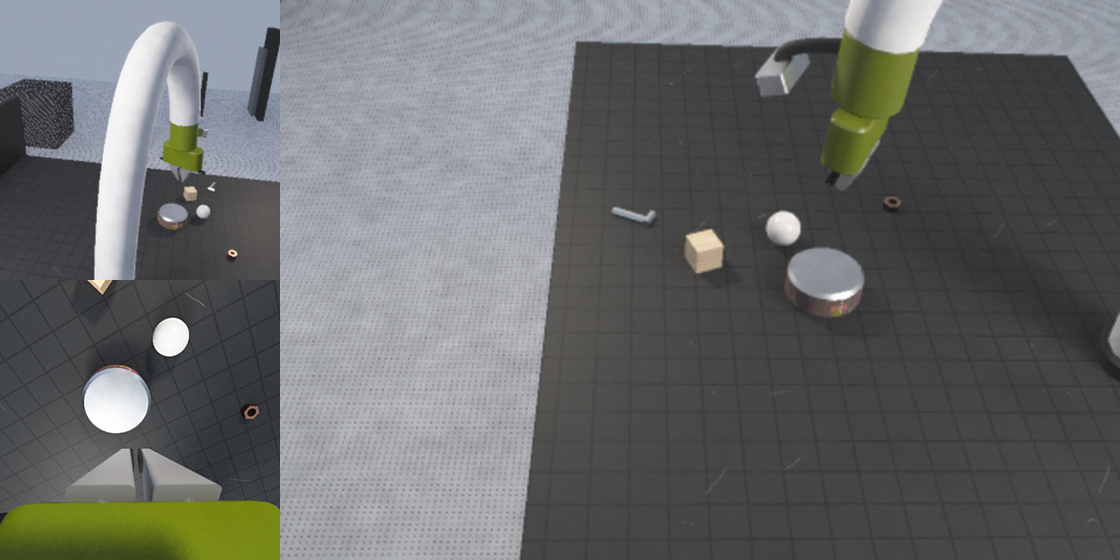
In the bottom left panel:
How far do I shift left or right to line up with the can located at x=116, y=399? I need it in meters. 0.015 meters left
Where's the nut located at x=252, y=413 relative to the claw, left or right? right
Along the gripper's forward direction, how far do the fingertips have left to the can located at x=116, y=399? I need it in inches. approximately 4.2 inches
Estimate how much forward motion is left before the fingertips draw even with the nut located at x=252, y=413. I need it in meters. approximately 0.139 meters
